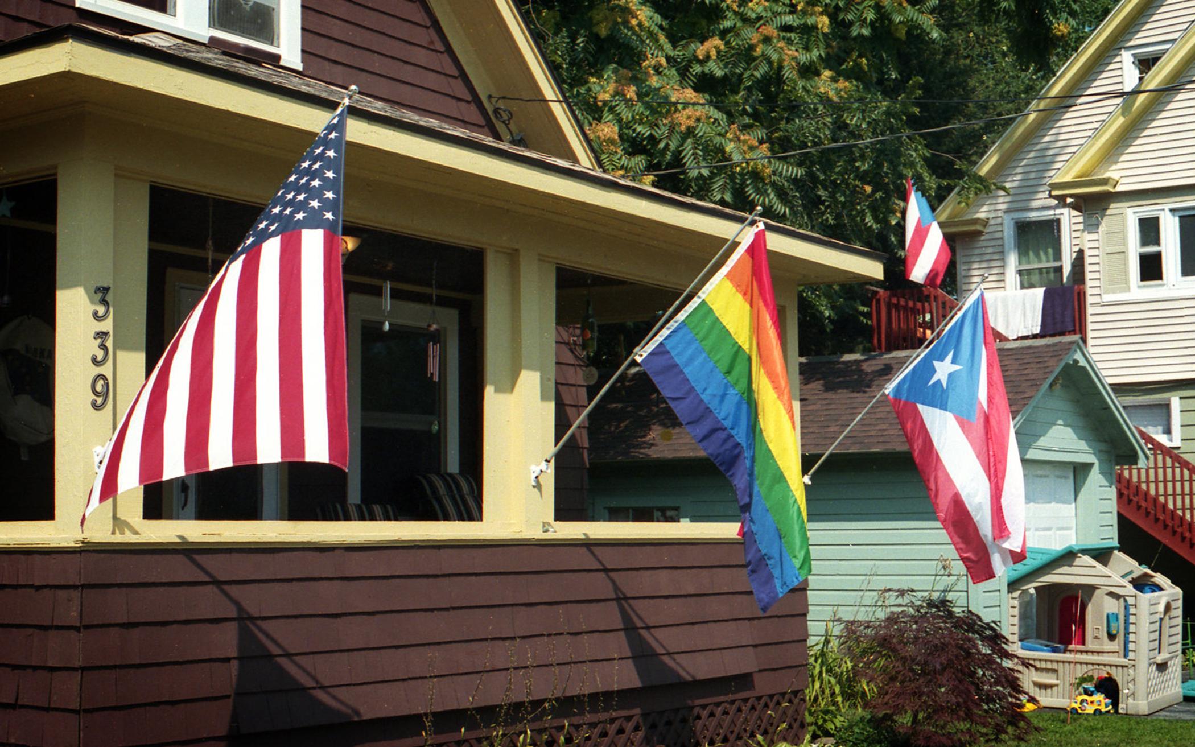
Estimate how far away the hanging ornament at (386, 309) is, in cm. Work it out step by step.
Edge pixels: (386, 280), (386, 332)
Real size: about 34.0 cm
Size in the image = 332 - 280 = 52 px
Focal length: about 1320 px
Depth = focal length * real size / size in the image = 1320 * 34.0 / 52 = 863.1 cm
